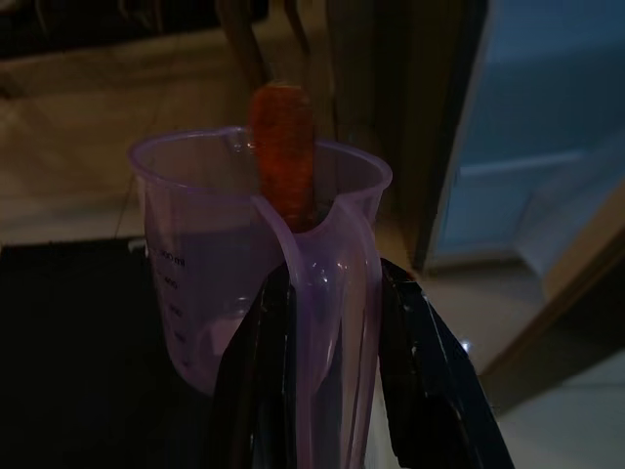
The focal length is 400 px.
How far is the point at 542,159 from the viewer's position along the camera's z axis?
0.588m

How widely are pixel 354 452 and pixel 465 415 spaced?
73 mm

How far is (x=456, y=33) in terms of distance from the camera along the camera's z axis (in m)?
0.456

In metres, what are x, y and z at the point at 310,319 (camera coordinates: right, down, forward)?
(-0.001, 0.021, 0.096)

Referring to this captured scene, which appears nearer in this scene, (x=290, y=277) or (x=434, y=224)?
(x=290, y=277)

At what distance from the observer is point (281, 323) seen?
77 millimetres

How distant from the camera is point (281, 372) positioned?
0.068m

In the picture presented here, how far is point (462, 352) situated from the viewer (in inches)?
2.87

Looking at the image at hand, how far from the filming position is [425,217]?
2.349ft

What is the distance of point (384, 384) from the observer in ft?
0.278

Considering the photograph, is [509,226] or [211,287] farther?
[509,226]

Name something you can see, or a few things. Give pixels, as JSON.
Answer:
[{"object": "purple measuring cup", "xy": [210, 265]}, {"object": "carrot", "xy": [283, 146]}]

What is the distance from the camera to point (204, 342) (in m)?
0.143

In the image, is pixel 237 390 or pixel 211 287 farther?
pixel 211 287

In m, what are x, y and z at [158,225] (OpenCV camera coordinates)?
(-0.050, -0.003, 0.126)

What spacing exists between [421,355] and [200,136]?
0.396 feet

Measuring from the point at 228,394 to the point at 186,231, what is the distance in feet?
0.220
